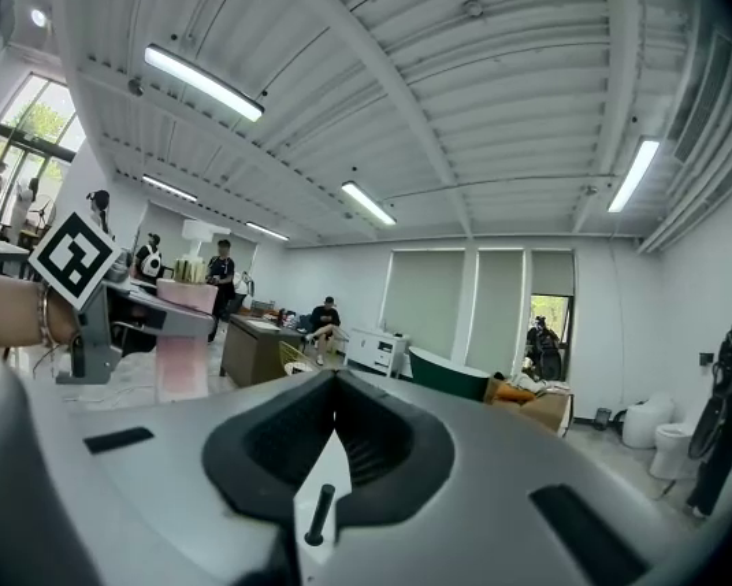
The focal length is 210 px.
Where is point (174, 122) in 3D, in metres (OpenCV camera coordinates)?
(-2.390, -2.142, 1.422)

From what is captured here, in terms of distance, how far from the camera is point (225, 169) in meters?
2.531

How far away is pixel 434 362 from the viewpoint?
283.8 centimetres

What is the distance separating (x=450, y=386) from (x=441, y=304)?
4.756 feet

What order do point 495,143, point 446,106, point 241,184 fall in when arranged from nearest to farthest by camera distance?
point 446,106 → point 495,143 → point 241,184

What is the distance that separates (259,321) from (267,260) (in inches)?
134.79

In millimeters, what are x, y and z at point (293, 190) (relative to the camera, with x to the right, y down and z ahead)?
(-1215, -1737, 3112)

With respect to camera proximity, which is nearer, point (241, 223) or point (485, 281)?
point (485, 281)

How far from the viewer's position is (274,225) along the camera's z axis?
172.87 inches

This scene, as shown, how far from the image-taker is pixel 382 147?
76.01 inches

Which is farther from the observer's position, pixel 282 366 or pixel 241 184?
pixel 241 184

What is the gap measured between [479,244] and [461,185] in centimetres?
161.2

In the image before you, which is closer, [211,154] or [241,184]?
[211,154]

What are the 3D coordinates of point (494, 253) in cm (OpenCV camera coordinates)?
(222.3, -62.6, 327.6)

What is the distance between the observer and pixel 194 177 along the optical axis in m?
2.738

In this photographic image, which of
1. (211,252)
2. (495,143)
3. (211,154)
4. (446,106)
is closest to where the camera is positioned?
(446,106)

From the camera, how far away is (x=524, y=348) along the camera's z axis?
110.83 inches

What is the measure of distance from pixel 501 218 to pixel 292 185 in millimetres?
3216

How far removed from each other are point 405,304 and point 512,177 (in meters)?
2.730

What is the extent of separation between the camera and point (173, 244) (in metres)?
3.719

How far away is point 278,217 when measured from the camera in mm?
4391

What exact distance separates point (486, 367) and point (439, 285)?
62.81 inches

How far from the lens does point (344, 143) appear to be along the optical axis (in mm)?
1928
